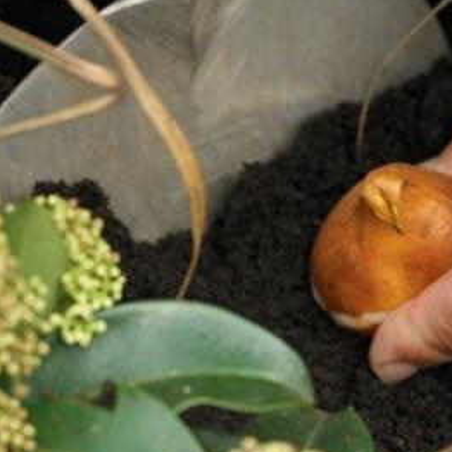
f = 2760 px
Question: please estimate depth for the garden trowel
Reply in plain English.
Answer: It's roughly 72.6 cm from the lens.

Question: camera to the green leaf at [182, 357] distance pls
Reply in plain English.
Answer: I'd estimate 55.2 cm.

